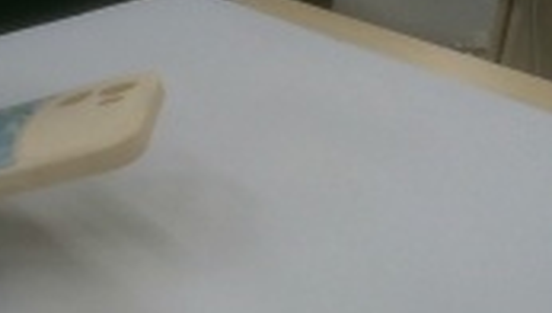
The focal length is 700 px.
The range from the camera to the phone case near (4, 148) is 28.6 centimetres.
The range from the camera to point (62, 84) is 49.3 centimetres.
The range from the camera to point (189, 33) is 58.6 centimetres.
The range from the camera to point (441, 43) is 243.0 centimetres.
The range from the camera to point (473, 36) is 245.1 centimetres.
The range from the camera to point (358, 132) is 44.2 centimetres.
